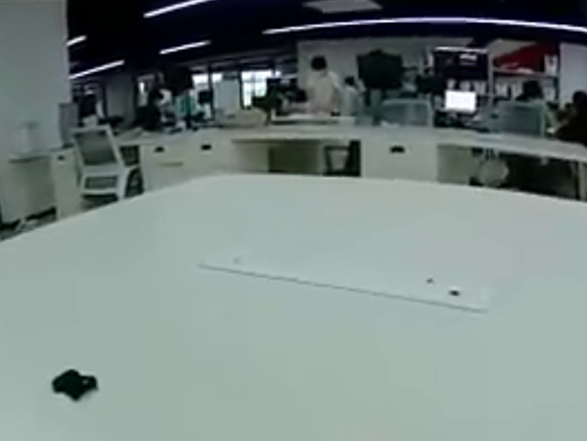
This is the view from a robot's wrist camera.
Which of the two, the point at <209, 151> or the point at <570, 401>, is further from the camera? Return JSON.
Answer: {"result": "point at <209, 151>"}
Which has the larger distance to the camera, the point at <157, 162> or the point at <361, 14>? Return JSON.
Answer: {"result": "point at <361, 14>"}
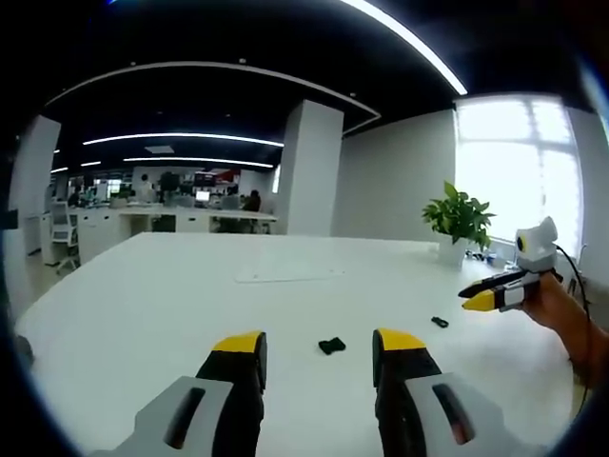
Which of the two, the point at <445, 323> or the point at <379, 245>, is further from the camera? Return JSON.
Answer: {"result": "point at <379, 245>"}
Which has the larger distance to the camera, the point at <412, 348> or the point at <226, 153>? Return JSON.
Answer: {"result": "point at <226, 153>"}
